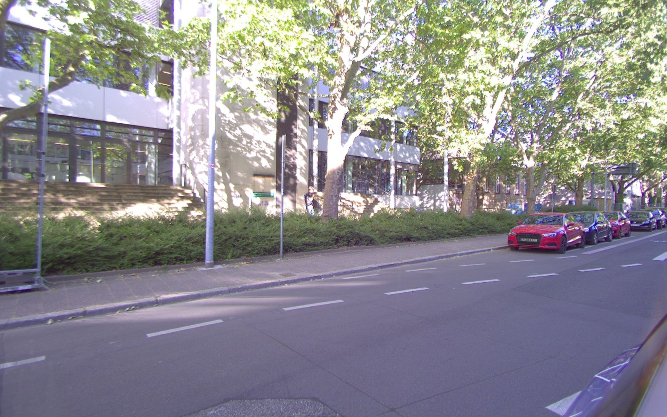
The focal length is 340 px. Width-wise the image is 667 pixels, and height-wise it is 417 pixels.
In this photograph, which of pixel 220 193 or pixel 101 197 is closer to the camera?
pixel 101 197

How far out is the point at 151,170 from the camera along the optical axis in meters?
20.0

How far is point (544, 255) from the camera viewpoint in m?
11.1

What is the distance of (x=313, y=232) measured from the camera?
34.7 ft

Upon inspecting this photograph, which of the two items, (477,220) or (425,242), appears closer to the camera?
(425,242)

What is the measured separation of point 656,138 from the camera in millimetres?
28517

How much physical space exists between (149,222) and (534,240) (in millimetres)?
12254

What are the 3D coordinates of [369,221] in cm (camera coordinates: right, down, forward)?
(158, 63, 1355)

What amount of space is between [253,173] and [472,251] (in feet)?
36.0

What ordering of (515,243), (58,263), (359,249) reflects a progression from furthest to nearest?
(515,243), (359,249), (58,263)

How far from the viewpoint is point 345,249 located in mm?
10881

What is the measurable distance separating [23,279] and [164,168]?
17.0 m

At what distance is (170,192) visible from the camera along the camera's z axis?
15282 mm

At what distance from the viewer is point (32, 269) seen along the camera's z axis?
5.87 metres

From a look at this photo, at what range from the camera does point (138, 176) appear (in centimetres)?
2236

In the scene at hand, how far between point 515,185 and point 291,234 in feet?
181

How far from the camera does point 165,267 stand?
7524 millimetres

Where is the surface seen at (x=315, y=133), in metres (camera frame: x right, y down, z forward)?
(-0.84, -4.28, 21.47)

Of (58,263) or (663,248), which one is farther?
(663,248)

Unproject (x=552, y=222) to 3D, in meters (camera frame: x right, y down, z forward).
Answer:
(8.17, 0.65, 12.60)

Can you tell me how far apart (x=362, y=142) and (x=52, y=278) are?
25.4 metres

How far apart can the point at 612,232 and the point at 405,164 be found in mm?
18697

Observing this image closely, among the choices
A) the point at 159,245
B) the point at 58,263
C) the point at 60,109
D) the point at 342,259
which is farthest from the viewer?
the point at 60,109
